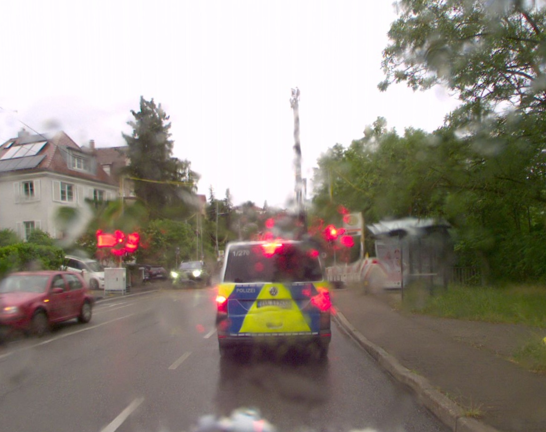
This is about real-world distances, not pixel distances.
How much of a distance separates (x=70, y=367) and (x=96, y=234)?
76.4ft

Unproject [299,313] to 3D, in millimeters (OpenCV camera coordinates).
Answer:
(387, 1505, 7000)

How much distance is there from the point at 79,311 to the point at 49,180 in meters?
26.5

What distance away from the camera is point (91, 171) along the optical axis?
39.5 m

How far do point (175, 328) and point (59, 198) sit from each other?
2830 centimetres

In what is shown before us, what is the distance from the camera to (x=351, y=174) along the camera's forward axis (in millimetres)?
32059

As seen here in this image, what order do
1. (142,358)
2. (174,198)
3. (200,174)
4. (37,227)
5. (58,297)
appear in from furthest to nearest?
(200,174) > (174,198) > (37,227) > (58,297) > (142,358)

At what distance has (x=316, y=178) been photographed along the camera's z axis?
56436 mm

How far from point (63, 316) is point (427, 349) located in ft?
26.8

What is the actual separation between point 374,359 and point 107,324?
7.48m

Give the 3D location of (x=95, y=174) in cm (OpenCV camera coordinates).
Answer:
(-1550, -342, 3967)

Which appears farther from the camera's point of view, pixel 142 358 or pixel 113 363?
pixel 142 358

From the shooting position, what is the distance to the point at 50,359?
7.30 m

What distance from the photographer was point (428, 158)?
13.2m

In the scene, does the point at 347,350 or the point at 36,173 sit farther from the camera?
the point at 36,173

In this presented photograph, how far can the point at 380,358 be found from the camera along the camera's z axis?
695 cm

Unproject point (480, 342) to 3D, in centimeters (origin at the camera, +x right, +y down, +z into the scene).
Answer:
(355, 217, 788)

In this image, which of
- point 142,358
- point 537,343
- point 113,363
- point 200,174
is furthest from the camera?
point 200,174

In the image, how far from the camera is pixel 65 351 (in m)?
8.01

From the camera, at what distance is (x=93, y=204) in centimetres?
3774

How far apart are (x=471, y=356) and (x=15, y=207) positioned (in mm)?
36221

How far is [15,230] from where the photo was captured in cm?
3453

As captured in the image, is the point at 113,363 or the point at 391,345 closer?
the point at 113,363
